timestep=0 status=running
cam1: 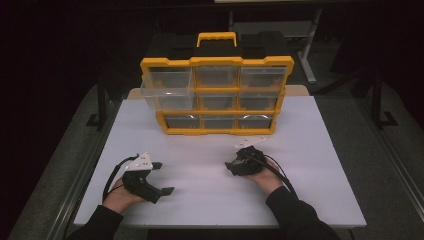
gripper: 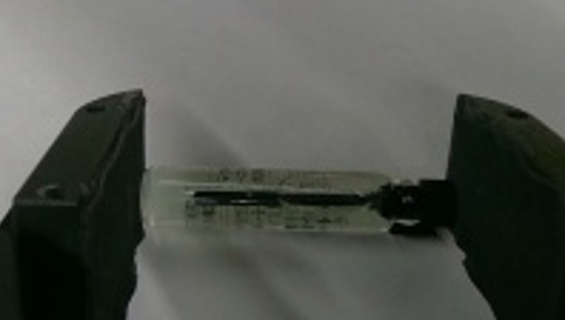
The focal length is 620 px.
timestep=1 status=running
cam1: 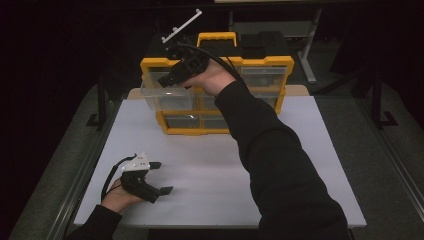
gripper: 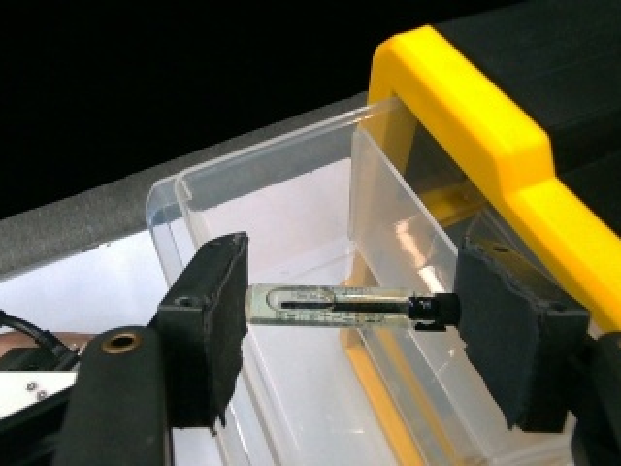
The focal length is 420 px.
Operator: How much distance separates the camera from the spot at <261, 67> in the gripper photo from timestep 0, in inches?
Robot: About 5.1 in.
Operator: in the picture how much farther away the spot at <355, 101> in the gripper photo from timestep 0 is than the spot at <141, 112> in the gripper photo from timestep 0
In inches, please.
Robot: About 1.3 in.
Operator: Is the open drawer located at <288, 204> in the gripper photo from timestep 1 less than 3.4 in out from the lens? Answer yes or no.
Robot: No.
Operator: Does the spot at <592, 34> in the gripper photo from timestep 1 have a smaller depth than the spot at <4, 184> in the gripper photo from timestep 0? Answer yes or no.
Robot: No.
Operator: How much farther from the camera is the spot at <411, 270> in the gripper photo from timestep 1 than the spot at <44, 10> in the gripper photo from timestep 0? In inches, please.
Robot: 1.1 in.
